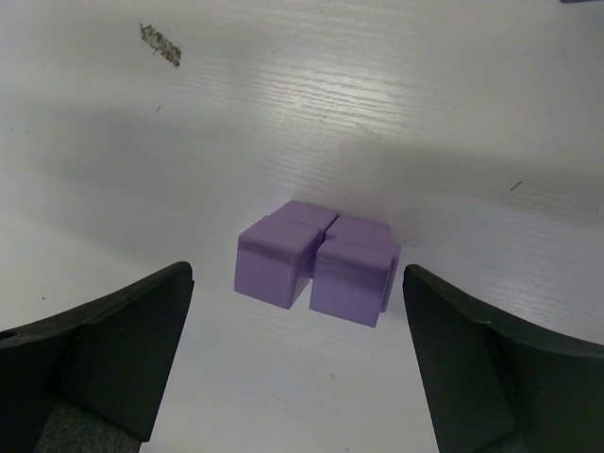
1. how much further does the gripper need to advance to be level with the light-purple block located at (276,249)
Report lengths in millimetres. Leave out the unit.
12
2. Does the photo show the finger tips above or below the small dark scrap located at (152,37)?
below
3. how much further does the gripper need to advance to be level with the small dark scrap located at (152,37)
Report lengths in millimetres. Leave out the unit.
135
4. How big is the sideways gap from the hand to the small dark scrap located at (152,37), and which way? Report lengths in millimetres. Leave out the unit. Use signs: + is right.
-86
